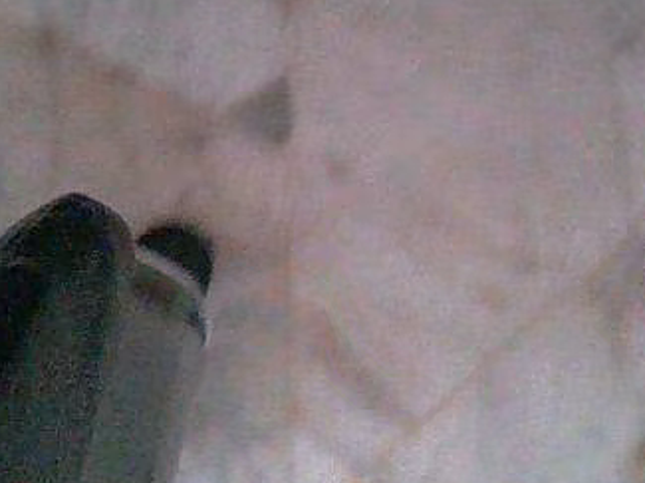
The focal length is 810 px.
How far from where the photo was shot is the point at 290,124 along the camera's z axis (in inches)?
24.06

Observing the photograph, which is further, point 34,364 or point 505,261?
point 505,261

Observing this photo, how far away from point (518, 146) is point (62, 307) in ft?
1.937

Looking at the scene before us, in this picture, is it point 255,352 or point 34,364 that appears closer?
point 34,364

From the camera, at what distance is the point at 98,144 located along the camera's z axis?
596 mm

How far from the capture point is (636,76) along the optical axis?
63.7 cm

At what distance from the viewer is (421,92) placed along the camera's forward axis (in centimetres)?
62.1

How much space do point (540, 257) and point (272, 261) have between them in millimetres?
216

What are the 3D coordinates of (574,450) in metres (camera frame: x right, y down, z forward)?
(0.207, 0.170, 0.666)

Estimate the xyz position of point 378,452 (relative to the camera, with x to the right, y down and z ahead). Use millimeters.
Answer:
(44, 165, 644)

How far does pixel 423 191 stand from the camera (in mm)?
630

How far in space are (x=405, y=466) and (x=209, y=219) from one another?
0.250 m

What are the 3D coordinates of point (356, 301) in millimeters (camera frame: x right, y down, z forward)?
(26, 46, 632)

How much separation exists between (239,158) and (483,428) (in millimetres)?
292

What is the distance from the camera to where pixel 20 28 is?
1.906 ft

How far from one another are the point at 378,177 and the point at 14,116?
10.96 inches

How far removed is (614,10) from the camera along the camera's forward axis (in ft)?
2.063

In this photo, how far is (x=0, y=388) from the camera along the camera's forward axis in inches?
2.60

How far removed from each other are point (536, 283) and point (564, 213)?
0.199 feet

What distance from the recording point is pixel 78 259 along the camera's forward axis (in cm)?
8.6

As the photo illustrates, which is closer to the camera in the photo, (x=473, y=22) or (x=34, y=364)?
(x=34, y=364)
